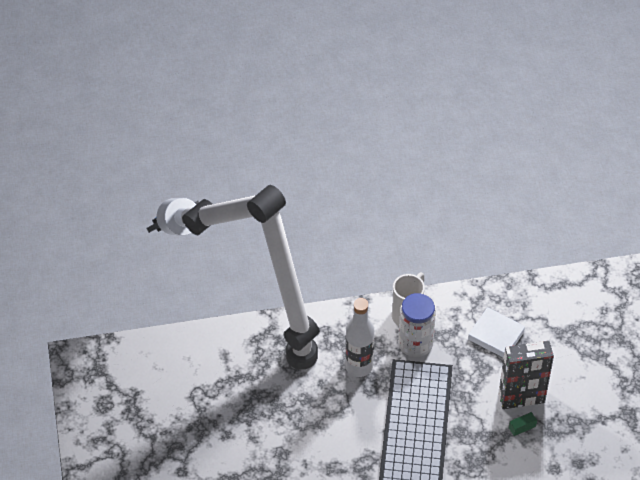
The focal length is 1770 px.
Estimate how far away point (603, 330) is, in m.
3.87
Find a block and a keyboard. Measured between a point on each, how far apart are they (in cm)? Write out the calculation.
Block: at (522, 424), depth ≈ 368.8 cm
Keyboard: at (416, 421), depth ≈ 371.0 cm
Offset across the image ≈ 22.0 cm
Depth offset = 371.0 − 368.8 = 2.2 cm
Distance = √(offset across the image² + depth offset²) = √(22.0² + 2.2²) = 22.1 cm
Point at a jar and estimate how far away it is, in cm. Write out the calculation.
Pixel: (417, 325)
Opposite edges: (399, 323), (434, 326)
Apparent size = √((434 − 399)² + (326 − 323)²) = 35 px
Real size ≈ 7.4 cm
Depth = focal length × real size ÷ apparent size = 1770 × 7.4 ÷ 35 = 374.2 cm
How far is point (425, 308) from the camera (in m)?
3.73
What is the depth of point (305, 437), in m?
3.70
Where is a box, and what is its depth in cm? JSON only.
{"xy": [496, 332], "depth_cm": 383.6}
